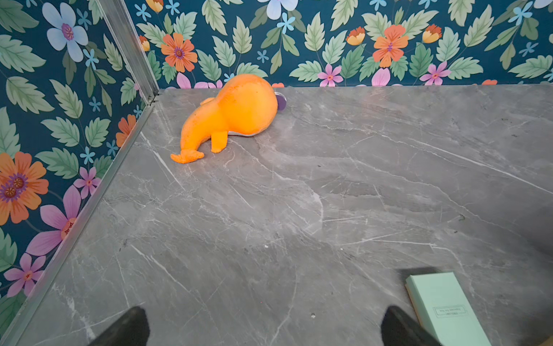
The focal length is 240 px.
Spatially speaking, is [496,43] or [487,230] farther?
[496,43]

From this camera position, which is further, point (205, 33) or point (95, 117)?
point (205, 33)

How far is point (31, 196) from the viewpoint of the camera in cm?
37.1

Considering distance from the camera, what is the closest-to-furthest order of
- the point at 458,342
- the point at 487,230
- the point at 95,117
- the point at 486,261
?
the point at 458,342 < the point at 486,261 < the point at 487,230 < the point at 95,117

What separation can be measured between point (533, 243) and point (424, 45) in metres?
0.396

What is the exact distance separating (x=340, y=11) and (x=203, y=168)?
0.402m

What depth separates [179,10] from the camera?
52.9cm

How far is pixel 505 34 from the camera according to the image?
1.688ft

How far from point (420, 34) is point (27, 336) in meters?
0.794

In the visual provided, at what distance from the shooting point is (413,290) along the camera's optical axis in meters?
0.289

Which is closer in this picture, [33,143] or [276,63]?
[33,143]

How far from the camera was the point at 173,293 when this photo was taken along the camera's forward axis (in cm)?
31.2

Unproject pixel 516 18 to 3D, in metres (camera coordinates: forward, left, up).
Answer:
(0.497, -0.464, 0.278)

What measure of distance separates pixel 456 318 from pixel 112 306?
408mm

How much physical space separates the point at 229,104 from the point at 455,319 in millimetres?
422

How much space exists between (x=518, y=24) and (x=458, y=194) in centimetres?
37.1

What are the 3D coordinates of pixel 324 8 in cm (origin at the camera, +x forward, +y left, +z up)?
(50.5, -9.5, 31.0)

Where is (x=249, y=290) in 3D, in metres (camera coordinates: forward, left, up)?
(0.313, 0.037, -0.144)

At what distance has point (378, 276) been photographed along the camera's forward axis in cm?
31.9

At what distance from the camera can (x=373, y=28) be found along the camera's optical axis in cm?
52.1

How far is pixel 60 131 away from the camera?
1.385 ft

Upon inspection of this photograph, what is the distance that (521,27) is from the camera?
1.659ft

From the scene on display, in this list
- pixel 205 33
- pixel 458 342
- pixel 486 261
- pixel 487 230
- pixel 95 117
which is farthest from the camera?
pixel 205 33
